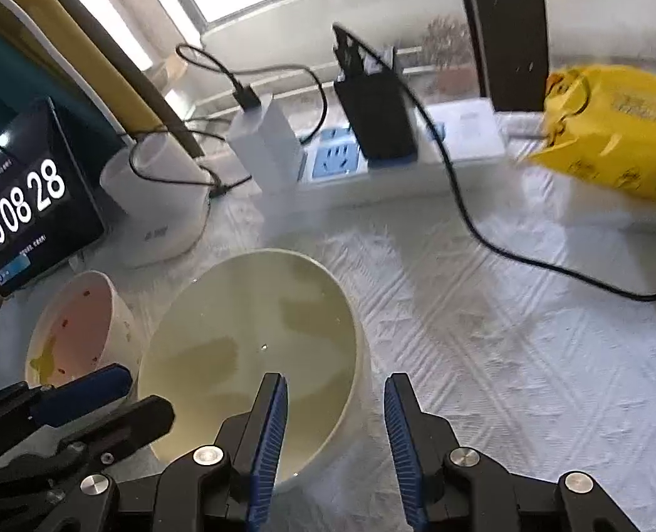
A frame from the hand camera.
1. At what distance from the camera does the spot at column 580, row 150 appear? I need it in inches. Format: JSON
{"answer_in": 6.5}
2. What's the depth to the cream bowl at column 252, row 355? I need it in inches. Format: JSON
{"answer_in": 8.4}
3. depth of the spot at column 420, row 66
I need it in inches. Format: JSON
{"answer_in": 54.6}
